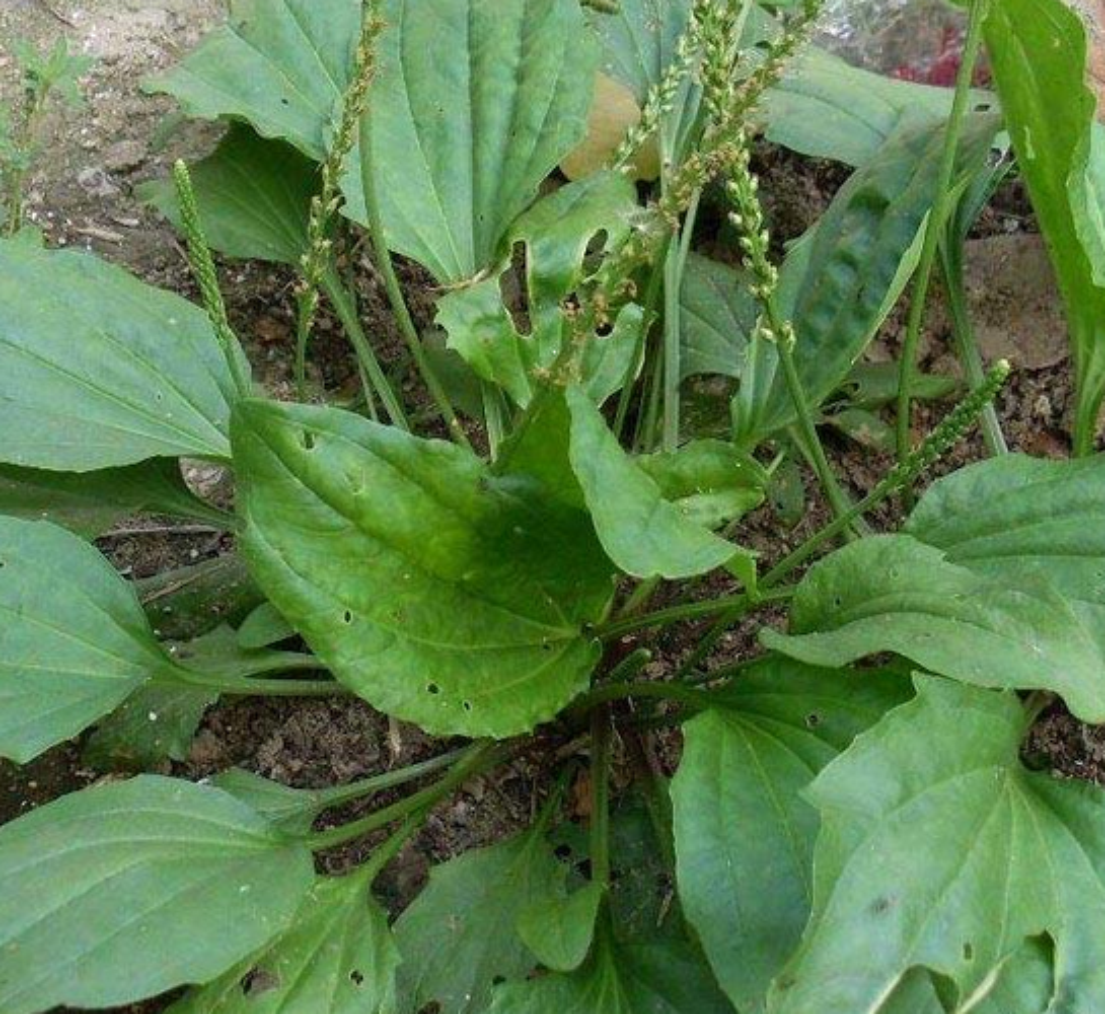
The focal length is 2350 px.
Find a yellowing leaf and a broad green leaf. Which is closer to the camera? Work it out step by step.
Yellowing leaf: pixel (611, 132), depth ≈ 85.6 cm
Broad green leaf: pixel (420, 568), depth ≈ 67.4 cm
Comparison: 67.4 < 85.6
Closer to the camera: broad green leaf
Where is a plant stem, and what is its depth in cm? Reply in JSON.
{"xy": [396, 291], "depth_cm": 76.8}
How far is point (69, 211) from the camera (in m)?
0.862
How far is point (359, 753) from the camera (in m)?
0.776
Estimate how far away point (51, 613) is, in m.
0.690
